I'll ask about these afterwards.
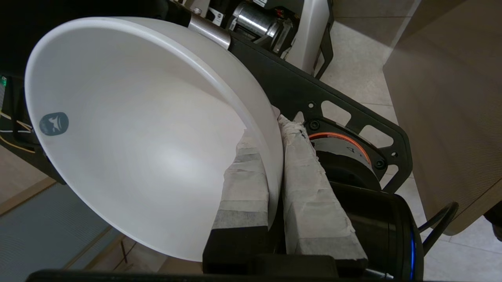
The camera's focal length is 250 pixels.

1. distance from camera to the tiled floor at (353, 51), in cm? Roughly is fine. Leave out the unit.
98
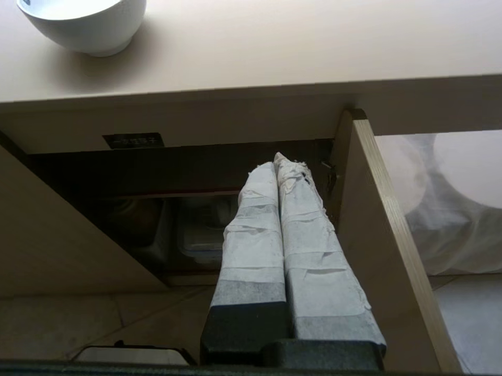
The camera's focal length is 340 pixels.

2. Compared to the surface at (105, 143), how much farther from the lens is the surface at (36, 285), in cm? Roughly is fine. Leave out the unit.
55
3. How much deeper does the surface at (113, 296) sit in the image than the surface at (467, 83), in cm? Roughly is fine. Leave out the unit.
78
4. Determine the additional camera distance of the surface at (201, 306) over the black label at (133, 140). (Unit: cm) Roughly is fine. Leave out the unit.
68
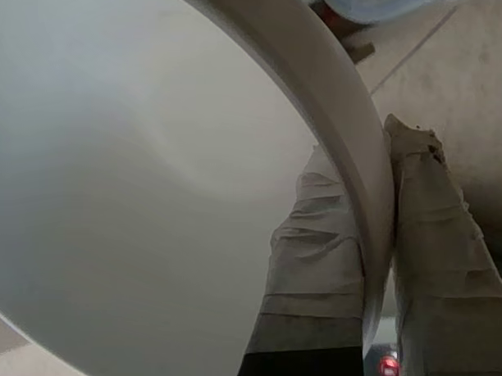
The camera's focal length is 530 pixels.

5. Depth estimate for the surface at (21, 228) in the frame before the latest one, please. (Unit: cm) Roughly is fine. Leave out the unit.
55
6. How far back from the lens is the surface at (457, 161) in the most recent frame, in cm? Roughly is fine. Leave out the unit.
65
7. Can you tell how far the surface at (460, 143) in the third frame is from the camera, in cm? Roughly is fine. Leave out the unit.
63
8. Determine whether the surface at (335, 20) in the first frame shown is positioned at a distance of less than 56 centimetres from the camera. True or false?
false
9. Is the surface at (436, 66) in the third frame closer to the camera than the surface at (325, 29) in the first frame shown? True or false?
true
